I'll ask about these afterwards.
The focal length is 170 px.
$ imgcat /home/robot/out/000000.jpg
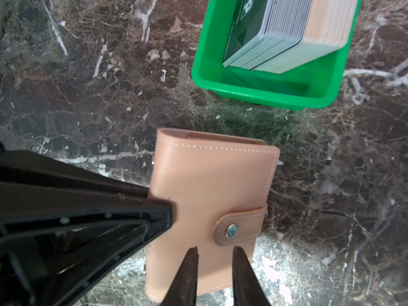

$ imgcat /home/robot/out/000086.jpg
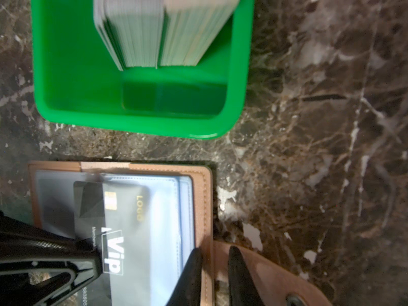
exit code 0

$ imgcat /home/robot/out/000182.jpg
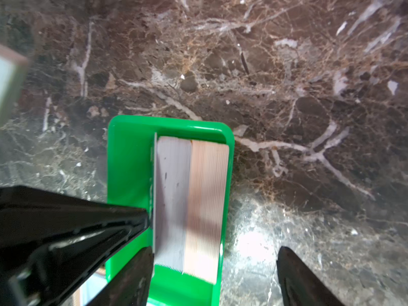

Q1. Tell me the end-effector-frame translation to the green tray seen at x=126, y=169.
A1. 69mm to the left, 17mm up, 61mm forward

